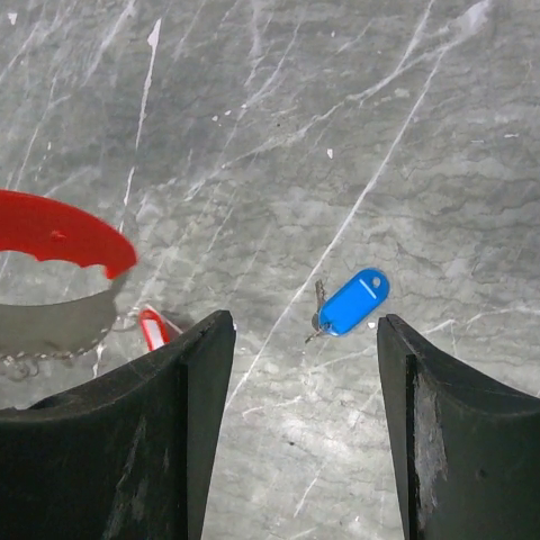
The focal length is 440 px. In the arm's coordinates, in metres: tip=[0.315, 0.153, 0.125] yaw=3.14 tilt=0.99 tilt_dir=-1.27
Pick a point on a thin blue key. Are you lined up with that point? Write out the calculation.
Thin blue key: pixel (365, 293)
Where the gripper would land if lowered straight down: (399, 304)
Gap right in the picture ≈ -0.019 m
Gap up in the picture ≈ 0.007 m
Picture right, in the arm's axes = (cos(yaw), sin(yaw)) = (cos(3.14), sin(3.14)) = (-1.000, 0.002)
Picture up, in the arm's axes = (-sin(yaw), cos(yaw)) = (-0.002, -1.000)
Move = gap right × picture right + gap up × picture up = -0.019 × (-1.000, 0.002) + 0.007 × (-0.002, -1.000) = (0.019, -0.007) m
Goal = tip + move = (0.315, 0.153) + (0.019, -0.007) = (0.334, 0.146) m
Distance to move = √(0.019² + (-0.007)²) = 0.02025 m
Lined up (within 0.02 m)? 0.02025 ≥ 0.02, so no
